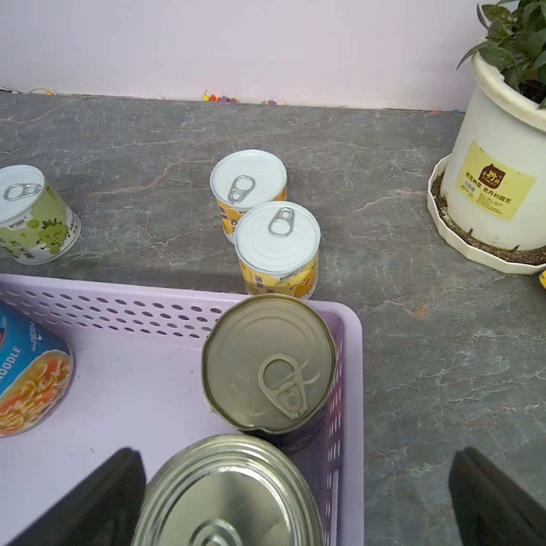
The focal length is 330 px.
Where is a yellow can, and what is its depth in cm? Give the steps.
Position in the image: (250, 175)
Edge pixels: (219, 207), (279, 159)
Size in the image = √((279 − 219)² + (207 − 159)²) = 77 px
Actual size ≈ 7.8 cm
Depth = focal length × actual size / size in the image = 330 × 7.8 / 77 = 33.4 cm
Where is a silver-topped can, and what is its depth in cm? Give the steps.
Position in the image: (269, 349)
Edge pixels: (210, 335), (329, 394)
Size in the image = √((329 − 210)² + (394 − 335)²) = 133 px
Actual size ≈ 7.3 cm
Depth = focal length × actual size / size in the image = 330 × 7.3 / 133 = 18.1 cm
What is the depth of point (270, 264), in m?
0.267
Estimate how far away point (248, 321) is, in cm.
18.9
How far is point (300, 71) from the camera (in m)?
0.456
